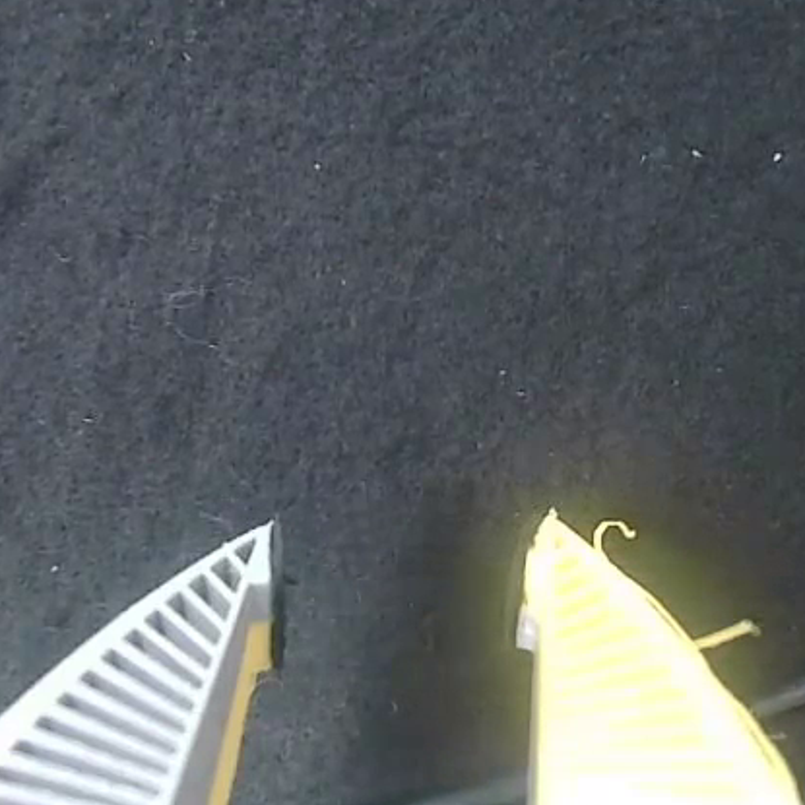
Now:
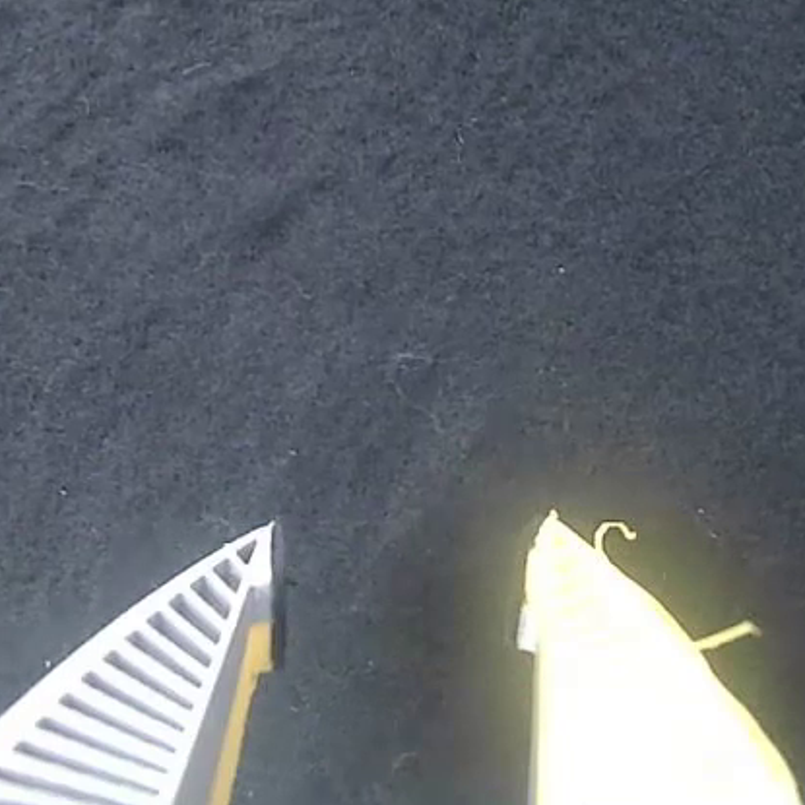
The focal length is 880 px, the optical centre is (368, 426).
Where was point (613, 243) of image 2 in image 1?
[366, 125]
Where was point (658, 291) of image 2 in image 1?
[420, 164]
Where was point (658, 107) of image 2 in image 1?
out of view
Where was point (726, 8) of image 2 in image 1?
out of view
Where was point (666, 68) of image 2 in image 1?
out of view
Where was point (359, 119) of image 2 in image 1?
[81, 61]
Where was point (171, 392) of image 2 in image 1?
out of view
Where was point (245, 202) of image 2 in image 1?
out of view
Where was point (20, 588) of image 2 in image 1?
out of view
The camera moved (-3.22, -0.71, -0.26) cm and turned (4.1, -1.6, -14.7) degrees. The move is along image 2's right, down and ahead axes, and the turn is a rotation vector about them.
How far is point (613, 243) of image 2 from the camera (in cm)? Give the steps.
Same point in image 1: (366, 125)
Lens distortion: small
Without the rotation = (366, 125) rotated by (-4.1, 1.6, 14.7) degrees = (457, 205)
Disparity in x = 457 − 613 = -156 px
Pixels from centre = 457 − 368 = 89 px
Depth = (focal length × move right − pixels from centre × move ahead) / disparity = (880 × (-3.22) − 89 × (-0.26)) / (-156) = (-2833.6 − (-23.14)) / (-156) = -2810.46 / (-156) = 18.0 cm
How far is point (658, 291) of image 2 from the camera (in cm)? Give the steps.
Same point in image 1: (420, 164)
Lens distortion: small
Without the rotation = (420, 164) rotated by (-4.1, 1.6, 14.7) degrees = (499, 254)
Disparity in x = 499 − 658 = -159 px
Pixels from centre = 499 − 368 = 131 px
Depth = (focal length × move right − pixels from centre × move ahead) / disparity = (880 × (-3.22) − 131 × (-0.26)) / (-159) = (-2833.6 − (-34.06)) / (-159) = -2799.54 / (-159) = 17.6 cm
